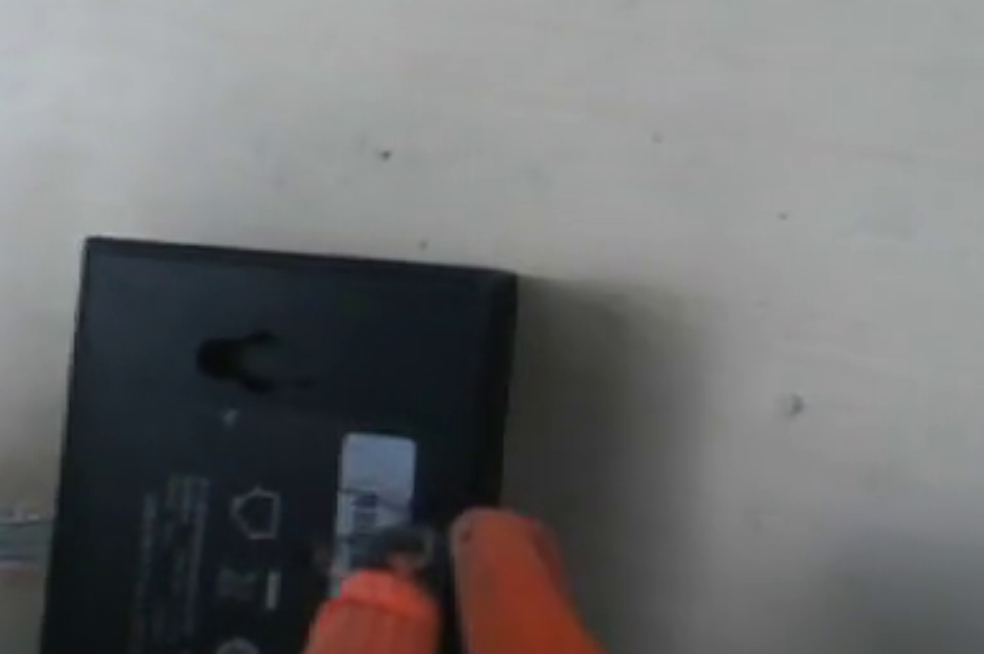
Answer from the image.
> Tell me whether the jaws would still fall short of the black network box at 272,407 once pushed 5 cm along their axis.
Nope
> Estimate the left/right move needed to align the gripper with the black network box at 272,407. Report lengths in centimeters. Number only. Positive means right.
-2.1
